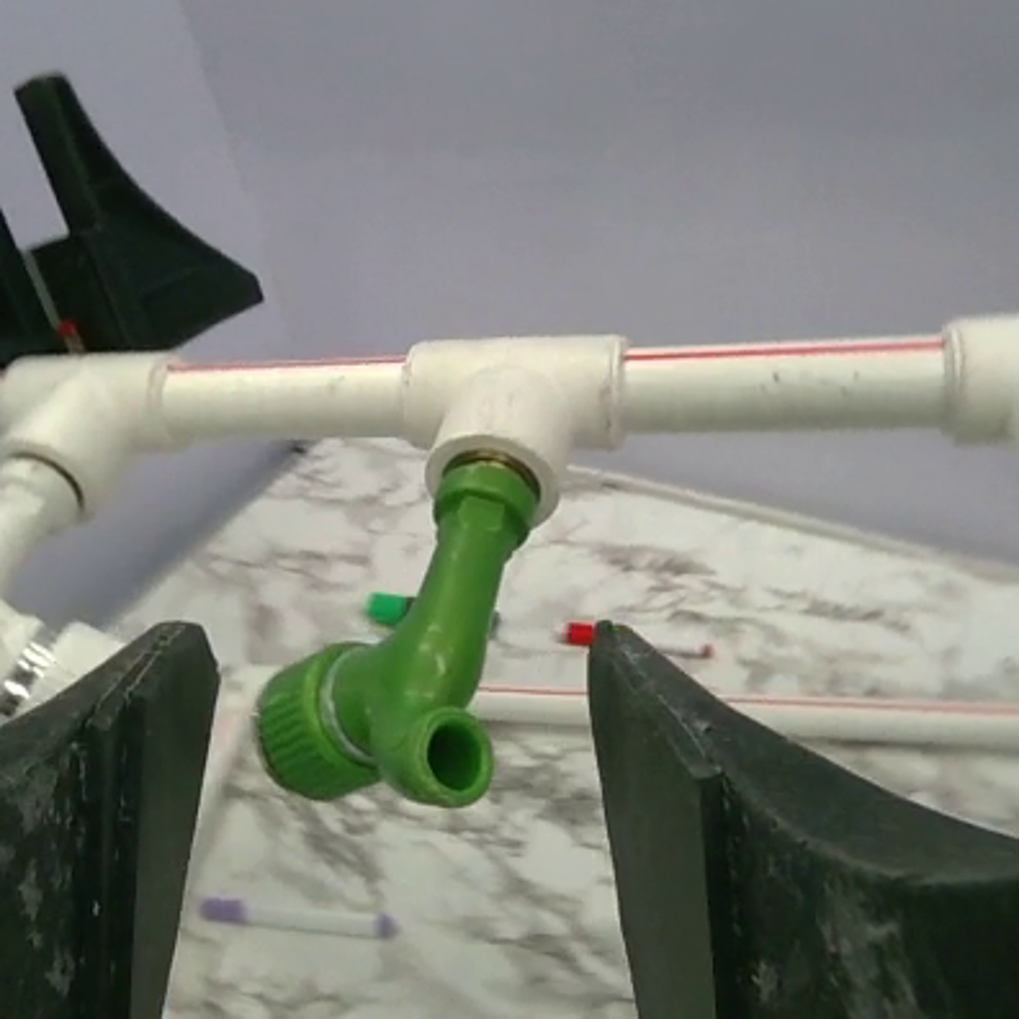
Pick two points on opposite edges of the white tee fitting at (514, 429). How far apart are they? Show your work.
True span: about 6.3 cm
Opposite edges: (405, 432), (621, 427)
Span in pixels = sqrt((621 - 405)^2 + (432 - 427)^2) = 216 px
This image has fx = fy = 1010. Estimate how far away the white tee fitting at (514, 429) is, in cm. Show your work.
Depth = focal length * true span / span in pixels = 1010 * 6.3 / 216 = 29.5 cm
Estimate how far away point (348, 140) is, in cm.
84.4
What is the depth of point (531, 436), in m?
0.265
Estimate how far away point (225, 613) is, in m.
0.843
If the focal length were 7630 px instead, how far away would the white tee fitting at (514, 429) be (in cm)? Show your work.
Depth = focal length * true span / span in pixels = 7630 * 6.3 / 216 = 222.5 cm
